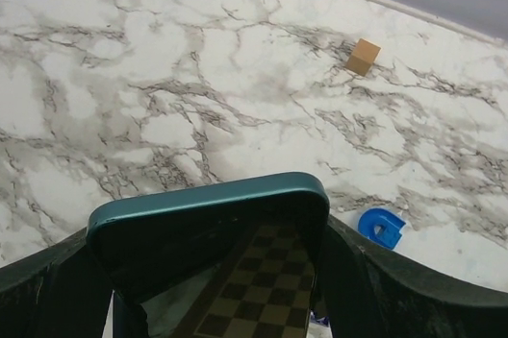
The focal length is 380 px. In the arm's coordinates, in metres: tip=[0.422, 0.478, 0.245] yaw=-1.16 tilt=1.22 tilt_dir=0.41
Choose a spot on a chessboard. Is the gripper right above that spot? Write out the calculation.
Chessboard: at (245, 323)
Spot straight below the gripper: (217, 221)
Offset right in the image ≈ 0.011 m
Offset up in the image ≈ -0.037 m
Image right, in the arm's axes = (cos(yaw), sin(yaw)) = (cos(-1.16), sin(-1.16)) = (0.399, -0.917)
Image up, in the arm's axes = (-sin(yaw), cos(yaw)) = (0.917, 0.399)
Move = offset right * image right + offset up * image up = 0.011 * (0.399, -0.917) + (-0.037) * (0.917, 0.399) = (-0.030, -0.025) m
New position = tip + move = (0.422, 0.478) + (-0.030, -0.025) = (0.392, 0.453) m
Distance to move = sqrt((-0.030)^2 + (-0.025)^2) = 0.039 m
Lined up (within 0.02 m)? 0.039 >= 0.02, so no
